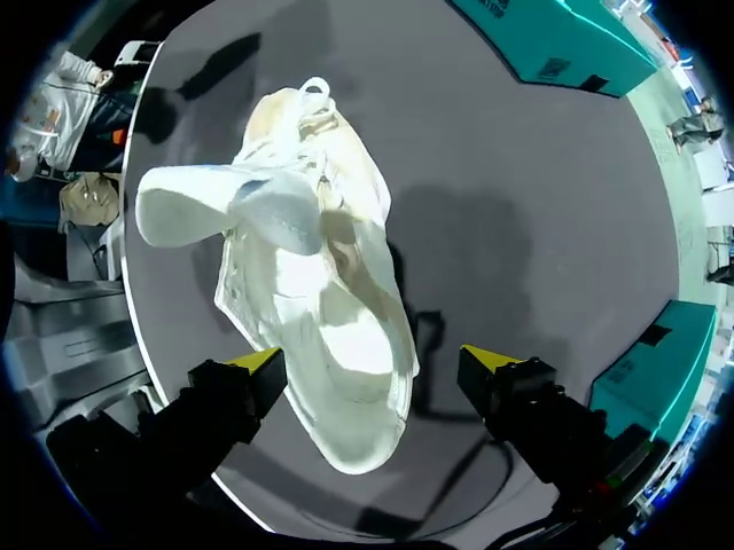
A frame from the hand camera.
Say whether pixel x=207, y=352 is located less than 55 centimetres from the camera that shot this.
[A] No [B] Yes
[B] Yes
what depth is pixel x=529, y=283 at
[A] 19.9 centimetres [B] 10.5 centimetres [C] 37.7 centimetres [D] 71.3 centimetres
[A] 19.9 centimetres
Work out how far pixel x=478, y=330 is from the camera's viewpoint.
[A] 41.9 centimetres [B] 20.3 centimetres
[B] 20.3 centimetres
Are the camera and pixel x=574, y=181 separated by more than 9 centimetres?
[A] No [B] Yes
[B] Yes
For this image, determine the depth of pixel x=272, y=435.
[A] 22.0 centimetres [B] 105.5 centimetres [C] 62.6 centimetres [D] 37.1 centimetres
[A] 22.0 centimetres
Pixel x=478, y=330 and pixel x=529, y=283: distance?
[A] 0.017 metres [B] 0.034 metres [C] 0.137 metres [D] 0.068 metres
[D] 0.068 metres
